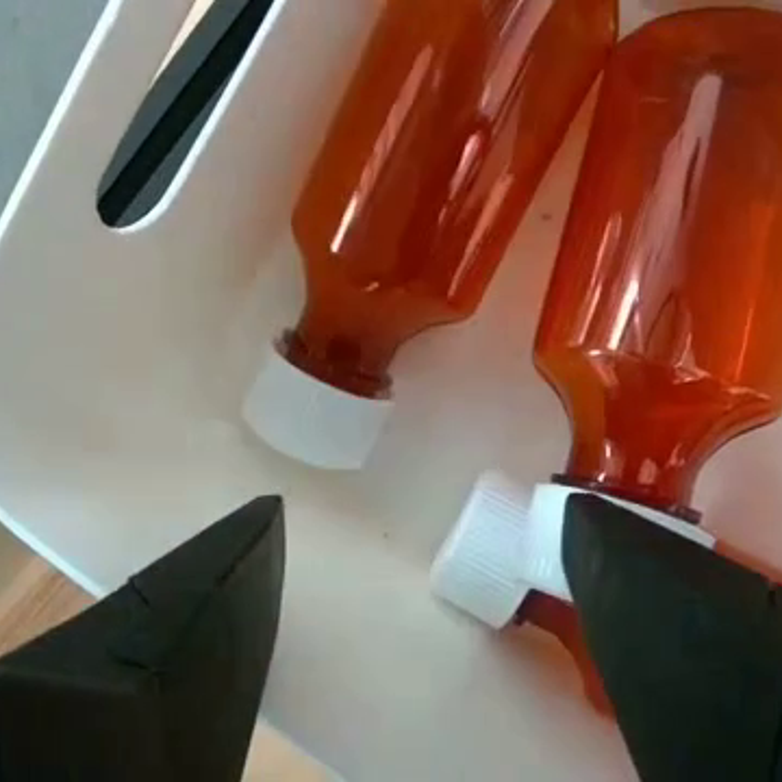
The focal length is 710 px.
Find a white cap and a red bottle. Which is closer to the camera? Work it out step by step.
White cap: at (320, 424), depth: about 13.4 cm
Red bottle: at (680, 285), depth: about 11.2 cm
Depths: 11.2 < 13.4
Closer to the camera: red bottle
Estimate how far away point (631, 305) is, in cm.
11.4
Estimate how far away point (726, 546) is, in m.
0.148
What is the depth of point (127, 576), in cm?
10.3
